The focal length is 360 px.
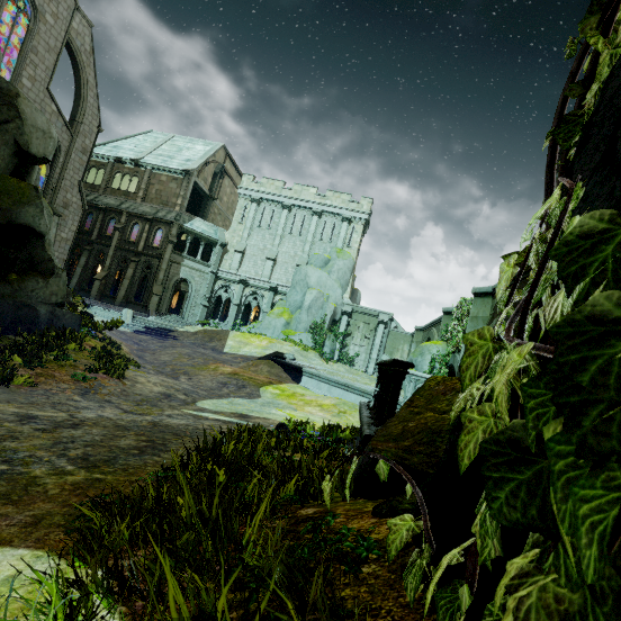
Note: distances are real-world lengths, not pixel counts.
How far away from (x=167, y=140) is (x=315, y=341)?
93.4 ft

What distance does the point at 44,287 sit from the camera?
35.2 feet

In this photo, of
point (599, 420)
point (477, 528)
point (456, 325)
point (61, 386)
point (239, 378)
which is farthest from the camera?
point (456, 325)

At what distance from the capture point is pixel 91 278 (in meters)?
41.1

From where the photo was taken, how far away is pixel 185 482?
6.17 feet

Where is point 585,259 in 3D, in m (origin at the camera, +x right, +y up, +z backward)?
(0.70, 0.13, -0.92)

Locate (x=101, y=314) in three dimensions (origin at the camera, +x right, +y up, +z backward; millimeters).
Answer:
(-14683, -291, -25291)

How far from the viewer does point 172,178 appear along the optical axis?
3654cm

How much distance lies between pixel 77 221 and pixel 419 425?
3452cm

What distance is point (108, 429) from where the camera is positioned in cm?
562

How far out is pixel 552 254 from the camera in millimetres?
1003

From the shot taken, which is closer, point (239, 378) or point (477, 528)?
point (477, 528)

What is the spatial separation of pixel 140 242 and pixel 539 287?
124 ft

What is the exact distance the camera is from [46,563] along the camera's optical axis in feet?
6.93

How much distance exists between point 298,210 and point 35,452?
3533 centimetres

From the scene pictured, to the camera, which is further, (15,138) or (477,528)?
(15,138)

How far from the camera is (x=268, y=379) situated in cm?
1586

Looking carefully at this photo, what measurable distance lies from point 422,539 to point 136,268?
37.0 meters

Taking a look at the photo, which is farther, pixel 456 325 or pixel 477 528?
pixel 456 325

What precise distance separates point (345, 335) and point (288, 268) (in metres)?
8.89

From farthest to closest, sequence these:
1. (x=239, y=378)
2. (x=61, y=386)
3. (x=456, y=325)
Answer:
(x=456, y=325) → (x=239, y=378) → (x=61, y=386)

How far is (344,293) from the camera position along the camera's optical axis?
35.0 metres

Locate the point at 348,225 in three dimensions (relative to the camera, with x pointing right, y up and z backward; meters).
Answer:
(3.74, 8.45, -36.26)
